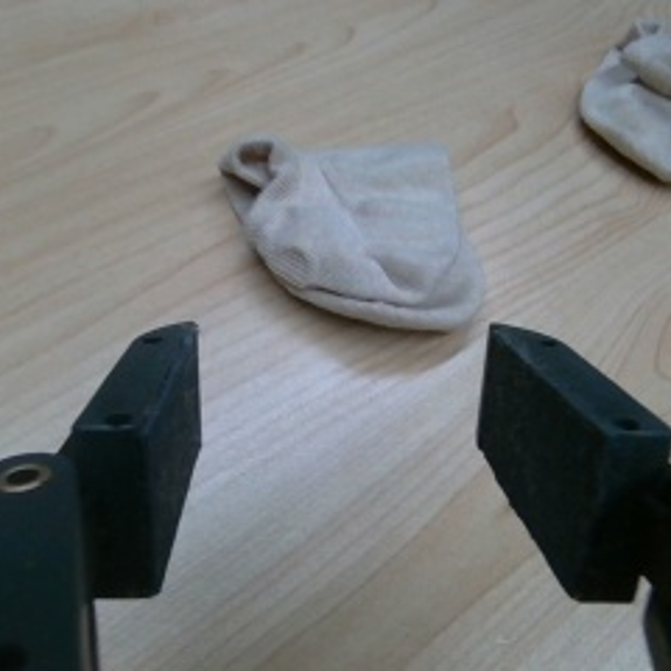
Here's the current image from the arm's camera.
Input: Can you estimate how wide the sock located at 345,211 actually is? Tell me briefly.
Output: Probably around 7.2cm.
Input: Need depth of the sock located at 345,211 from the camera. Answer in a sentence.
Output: It's roughly 20.9cm from the lens.
